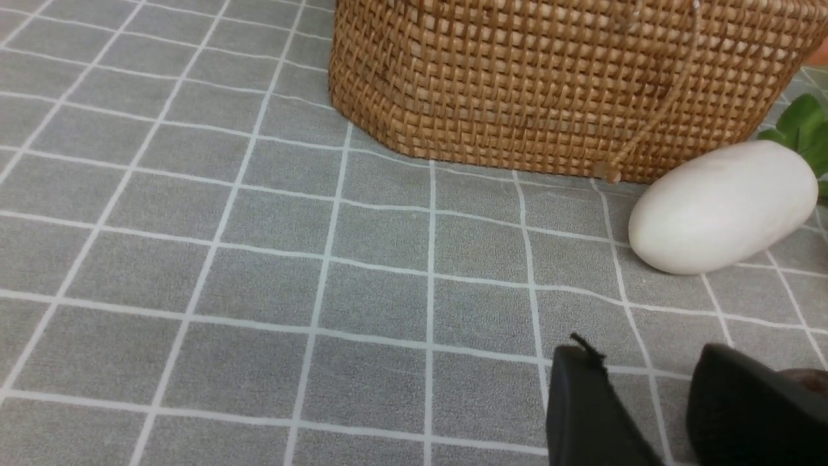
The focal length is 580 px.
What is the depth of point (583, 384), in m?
0.098
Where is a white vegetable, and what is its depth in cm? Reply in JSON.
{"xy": [734, 199], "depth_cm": 27.9}
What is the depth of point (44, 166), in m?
0.268
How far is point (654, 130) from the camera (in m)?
0.325
